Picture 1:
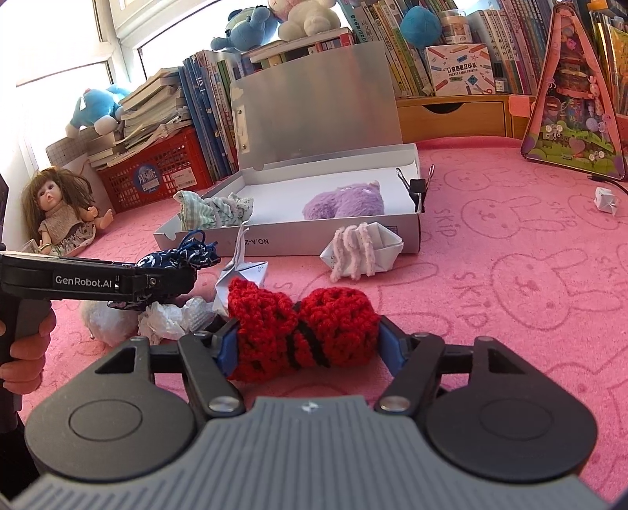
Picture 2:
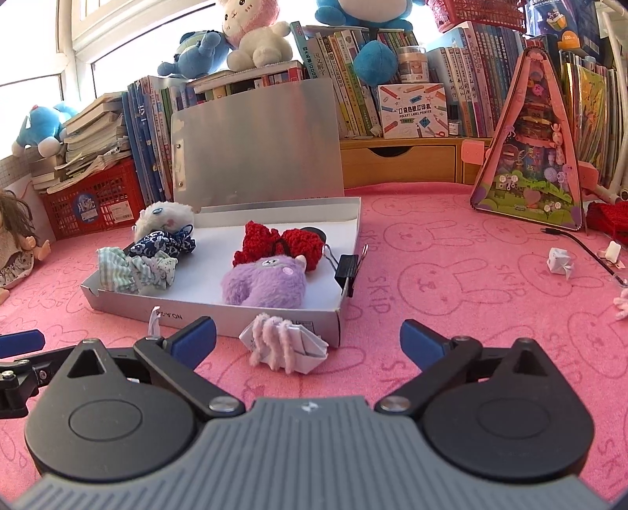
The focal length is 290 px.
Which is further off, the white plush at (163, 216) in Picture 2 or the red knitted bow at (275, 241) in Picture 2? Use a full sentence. Between the red knitted bow at (275, 241) in Picture 2 and the white plush at (163, 216) in Picture 2, the one that lies farther from the camera is the white plush.
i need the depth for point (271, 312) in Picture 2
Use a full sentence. In camera coordinates, point (271, 312) in Picture 2 has a depth of 19.9 centimeters.
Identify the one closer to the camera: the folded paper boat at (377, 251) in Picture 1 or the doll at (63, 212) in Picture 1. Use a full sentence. Comparing the folded paper boat at (377, 251) in Picture 1 with the doll at (63, 212) in Picture 1, the nearer to the camera is the folded paper boat.
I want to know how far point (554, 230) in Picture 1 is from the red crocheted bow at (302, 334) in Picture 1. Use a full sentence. distance from point (554, 230) in Picture 1 to the red crocheted bow at (302, 334) in Picture 1 is roughly 24.4 centimeters
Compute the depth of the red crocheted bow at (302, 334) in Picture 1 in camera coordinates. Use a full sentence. The camera is separated from the red crocheted bow at (302, 334) in Picture 1 by 12.4 centimeters.
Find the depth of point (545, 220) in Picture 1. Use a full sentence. Point (545, 220) in Picture 1 sits 21.3 centimeters from the camera.
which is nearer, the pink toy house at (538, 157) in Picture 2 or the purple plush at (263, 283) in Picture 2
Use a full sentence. Between the purple plush at (263, 283) in Picture 2 and the pink toy house at (538, 157) in Picture 2, the nearer to the camera turns out to be the purple plush.
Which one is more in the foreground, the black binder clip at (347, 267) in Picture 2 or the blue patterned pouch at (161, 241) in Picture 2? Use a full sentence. Between the black binder clip at (347, 267) in Picture 2 and the blue patterned pouch at (161, 241) in Picture 2, the one that comes first in depth is the black binder clip.
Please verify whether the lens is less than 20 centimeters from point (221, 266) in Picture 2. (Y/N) N
